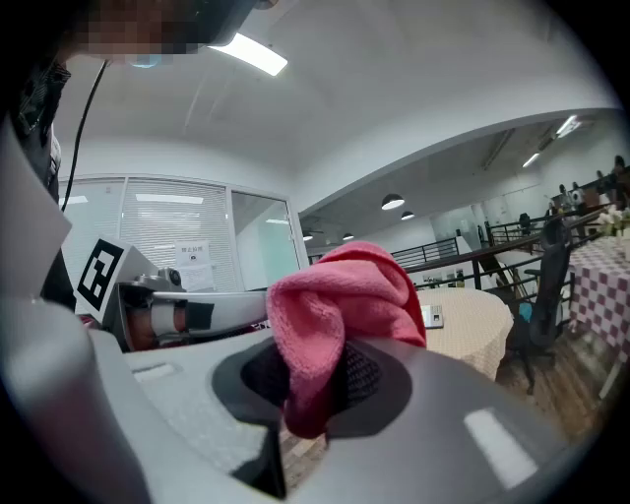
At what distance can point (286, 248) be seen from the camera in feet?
7.58

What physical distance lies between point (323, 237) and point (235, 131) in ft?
15.28

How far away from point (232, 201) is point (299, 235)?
114.6cm

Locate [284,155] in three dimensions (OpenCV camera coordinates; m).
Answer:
(-0.604, -1.914, 2.598)

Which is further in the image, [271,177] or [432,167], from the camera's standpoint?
[432,167]

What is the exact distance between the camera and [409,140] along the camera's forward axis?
137.0cm

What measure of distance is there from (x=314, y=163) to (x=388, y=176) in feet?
12.38

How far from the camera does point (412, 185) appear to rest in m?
5.46

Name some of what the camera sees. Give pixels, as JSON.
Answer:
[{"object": "dark chair", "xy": [547, 295]}]

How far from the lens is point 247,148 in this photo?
2000 mm

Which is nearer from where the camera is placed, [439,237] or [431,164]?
[431,164]

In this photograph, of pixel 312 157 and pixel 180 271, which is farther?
pixel 312 157

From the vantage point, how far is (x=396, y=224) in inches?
275.55

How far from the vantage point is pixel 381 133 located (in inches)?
62.92

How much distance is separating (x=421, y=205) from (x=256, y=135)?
705.0 cm

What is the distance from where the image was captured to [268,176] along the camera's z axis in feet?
7.26

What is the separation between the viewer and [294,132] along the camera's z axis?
8.147 feet

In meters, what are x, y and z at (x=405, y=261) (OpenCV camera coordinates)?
(4.515, 0.467, 6.856)
